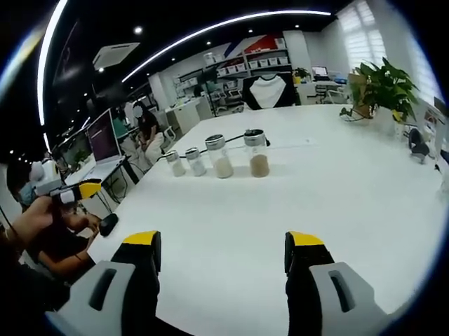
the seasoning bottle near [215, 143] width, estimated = 4.8 centimeters
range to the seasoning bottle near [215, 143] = 38.9 centimeters
